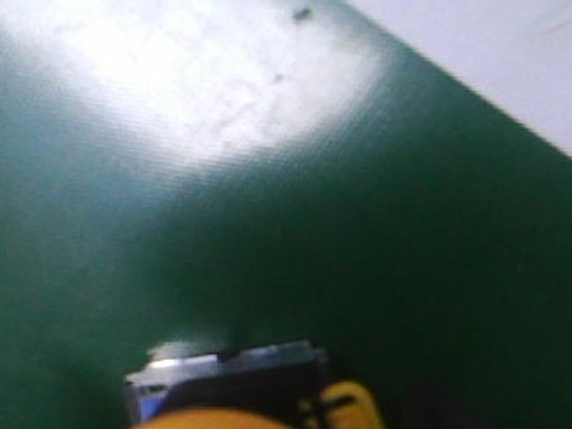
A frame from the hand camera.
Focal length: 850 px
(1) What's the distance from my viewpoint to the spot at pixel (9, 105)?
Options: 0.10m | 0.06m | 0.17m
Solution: 0.17m
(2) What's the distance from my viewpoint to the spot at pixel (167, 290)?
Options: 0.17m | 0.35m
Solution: 0.17m
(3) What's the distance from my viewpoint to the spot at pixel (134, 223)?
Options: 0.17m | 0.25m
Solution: 0.17m
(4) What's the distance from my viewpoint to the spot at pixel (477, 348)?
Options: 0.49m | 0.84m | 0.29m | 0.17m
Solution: 0.17m
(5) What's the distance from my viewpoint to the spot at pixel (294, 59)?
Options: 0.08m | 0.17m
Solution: 0.17m
